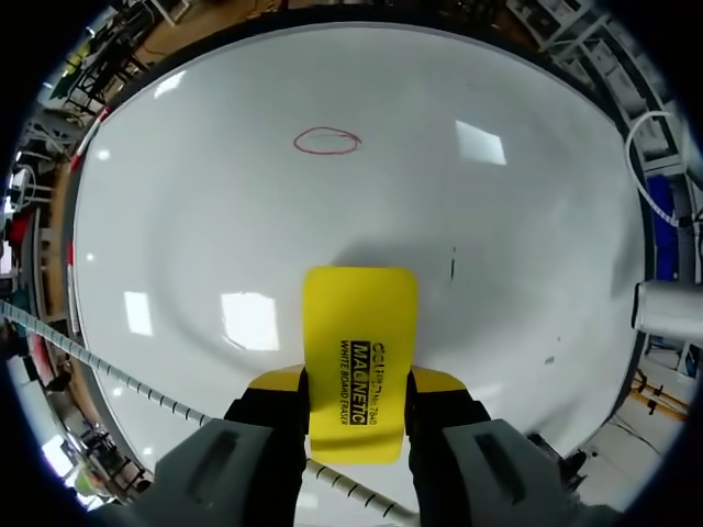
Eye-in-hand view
Q1. the depth at the spot at pixel (241, 335)? No need to be exact.
A1. Around 0.14 metres.

Q2. How far would I have to move to get from the spot at pixel (468, 141) to the spot at pixel (185, 399) in a straight line? No need to be exact.
A2. My estimate is 0.31 metres.

Q3. Checking: how far is the spot at pixel (533, 361) from my camera right now? No need to be exact.
A3. Roughly 0.14 metres from the viewpoint.

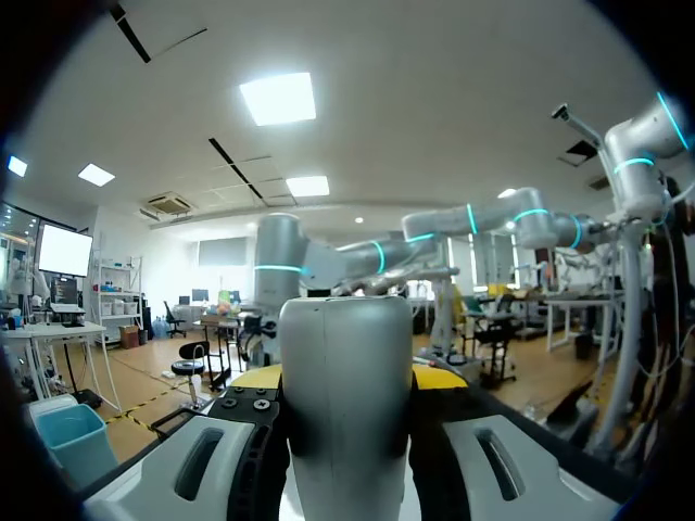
Q4. the depth at the spot at pixel (267, 87)? No need to be exact.
A4. Around 1.30 metres.

Q5. How far would I have to move to get from the spot at pixel (471, 243) to the spot at pixel (231, 88) in a straight line? No need to be exact.
A5. My estimate is 5.21 metres.

Q6. Checking: how far is the spot at pixel (471, 243) from my camera right now? No need to be exact.
A6. Roughly 4.77 metres from the viewpoint.

